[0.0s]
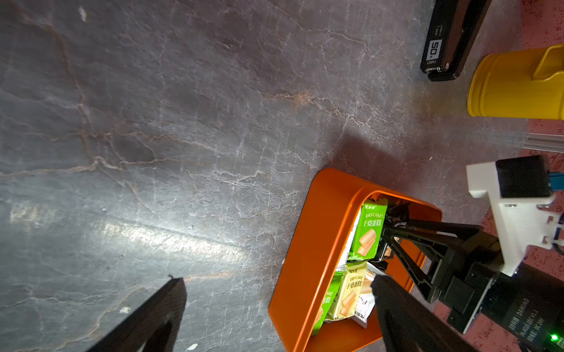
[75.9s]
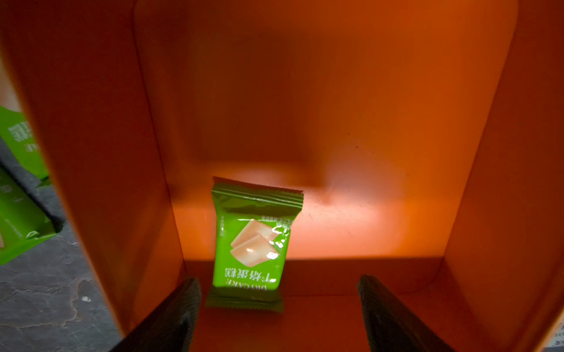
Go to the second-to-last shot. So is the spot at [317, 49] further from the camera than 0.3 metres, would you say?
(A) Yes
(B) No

B

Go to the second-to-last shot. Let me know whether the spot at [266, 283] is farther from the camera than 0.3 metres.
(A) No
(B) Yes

A

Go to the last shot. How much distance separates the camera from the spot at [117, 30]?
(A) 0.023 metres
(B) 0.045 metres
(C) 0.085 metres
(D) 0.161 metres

C

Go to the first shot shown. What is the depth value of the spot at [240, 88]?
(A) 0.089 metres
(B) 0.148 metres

B

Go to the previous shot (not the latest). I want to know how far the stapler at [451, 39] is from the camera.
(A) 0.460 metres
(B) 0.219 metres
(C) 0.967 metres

B

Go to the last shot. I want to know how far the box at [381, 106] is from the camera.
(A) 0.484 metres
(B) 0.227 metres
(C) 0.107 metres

C

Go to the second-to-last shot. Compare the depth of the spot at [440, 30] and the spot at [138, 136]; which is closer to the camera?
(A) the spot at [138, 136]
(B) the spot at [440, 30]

A

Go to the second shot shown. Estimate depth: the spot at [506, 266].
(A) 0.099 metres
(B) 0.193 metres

A

